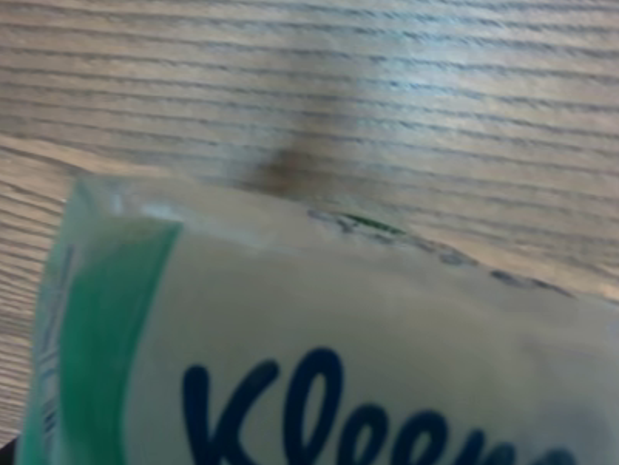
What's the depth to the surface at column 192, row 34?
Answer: 180 mm, roughly.
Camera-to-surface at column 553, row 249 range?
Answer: I'd estimate 194 mm.
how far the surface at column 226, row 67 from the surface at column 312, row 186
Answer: It's about 54 mm.
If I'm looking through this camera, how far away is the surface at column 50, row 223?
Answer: Its depth is about 196 mm.
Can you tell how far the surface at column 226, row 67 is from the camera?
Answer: Estimated at 182 mm.
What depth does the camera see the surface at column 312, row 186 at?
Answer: 191 mm.
